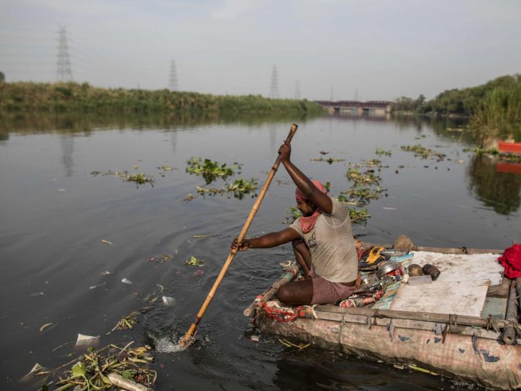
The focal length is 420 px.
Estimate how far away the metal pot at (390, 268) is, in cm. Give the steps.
Opposite edges: (376, 270), (401, 266)
Physical size: about 35.8 cm
Apparent size = sqrt((401 - 376)^2 + (270 - 266)^2) = 25 px
Depth = focal length * physical size / apparent size = 420 * 35.8 / 25 = 601.4 cm
